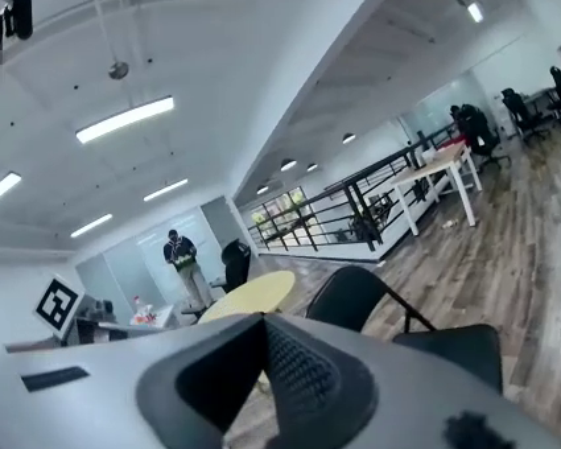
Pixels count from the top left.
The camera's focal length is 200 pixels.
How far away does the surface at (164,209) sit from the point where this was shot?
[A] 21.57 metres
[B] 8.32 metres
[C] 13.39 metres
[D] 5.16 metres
D
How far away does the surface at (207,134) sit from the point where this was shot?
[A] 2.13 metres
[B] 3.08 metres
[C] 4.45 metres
C
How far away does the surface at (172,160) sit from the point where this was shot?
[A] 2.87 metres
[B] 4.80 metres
B
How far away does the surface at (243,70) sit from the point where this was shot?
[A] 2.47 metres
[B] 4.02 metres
A
